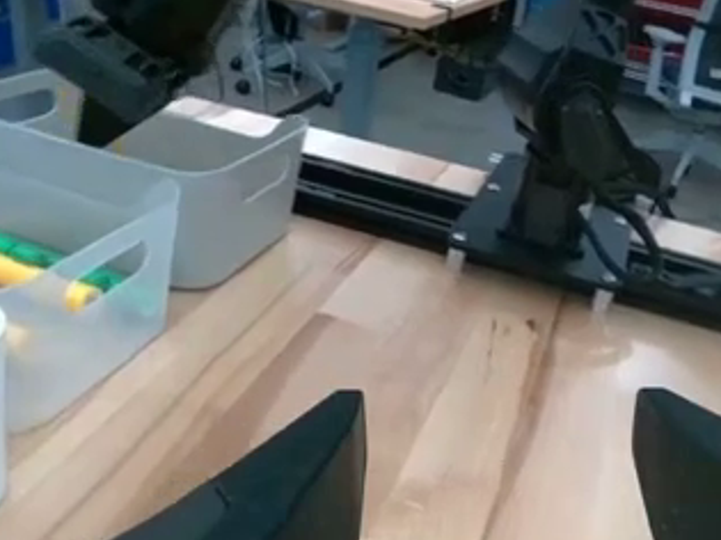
depth at the point at column 266, row 346 - 43.1 centimetres
Distance (the point at column 259, row 307, the point at column 479, row 74) - 152.1 centimetres
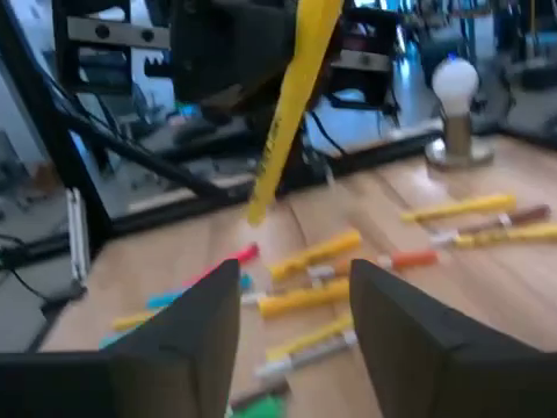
depth at the point at column 471, row 209 - 47.0 centimetres
Distance (the point at column 476, row 196, the point at column 471, row 209) - 3.9 centimetres
